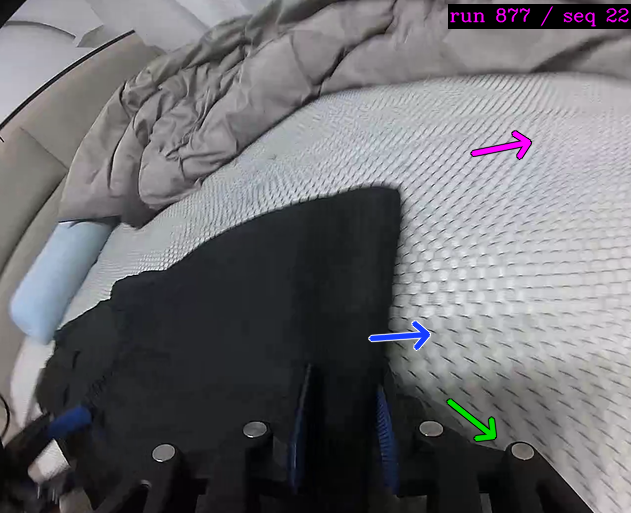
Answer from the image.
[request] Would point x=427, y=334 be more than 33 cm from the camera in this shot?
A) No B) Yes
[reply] A)
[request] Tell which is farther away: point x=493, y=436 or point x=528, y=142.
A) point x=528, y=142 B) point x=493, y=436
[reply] A)
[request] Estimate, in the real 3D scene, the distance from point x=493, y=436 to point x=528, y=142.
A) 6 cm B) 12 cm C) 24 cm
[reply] C)
